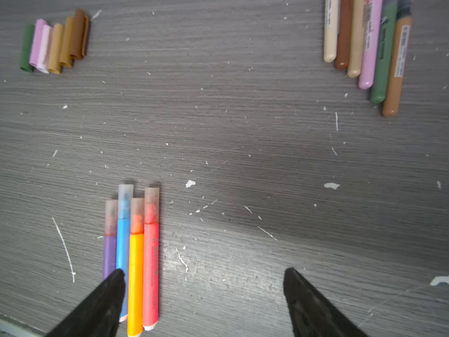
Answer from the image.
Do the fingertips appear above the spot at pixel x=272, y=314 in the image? Yes.
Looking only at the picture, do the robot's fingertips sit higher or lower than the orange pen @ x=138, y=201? Lower.
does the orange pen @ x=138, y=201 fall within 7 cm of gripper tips No.
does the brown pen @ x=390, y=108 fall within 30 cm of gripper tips Yes.
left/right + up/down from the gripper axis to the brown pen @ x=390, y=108 15.5 cm right / 6.0 cm up.
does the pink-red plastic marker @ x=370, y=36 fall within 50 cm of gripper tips Yes.
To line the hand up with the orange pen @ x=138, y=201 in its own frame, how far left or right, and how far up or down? 7.8 cm left / 3.2 cm down.
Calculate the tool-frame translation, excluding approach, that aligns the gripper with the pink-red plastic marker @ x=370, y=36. 13.9 cm right / 11.1 cm up.
